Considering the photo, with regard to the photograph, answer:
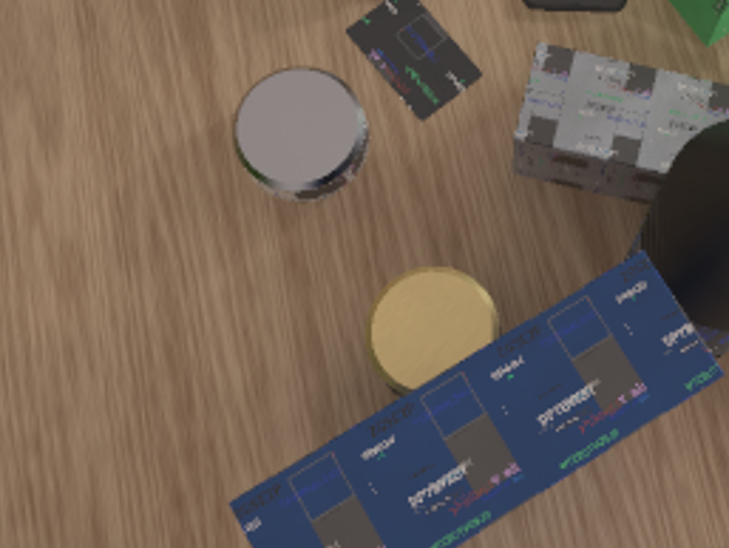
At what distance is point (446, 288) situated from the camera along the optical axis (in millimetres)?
633

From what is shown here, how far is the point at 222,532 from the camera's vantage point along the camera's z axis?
0.730 m

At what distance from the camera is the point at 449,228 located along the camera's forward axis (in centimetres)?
75.2

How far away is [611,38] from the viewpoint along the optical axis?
0.767m

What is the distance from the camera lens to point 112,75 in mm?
801

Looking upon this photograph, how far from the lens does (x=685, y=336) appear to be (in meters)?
0.438
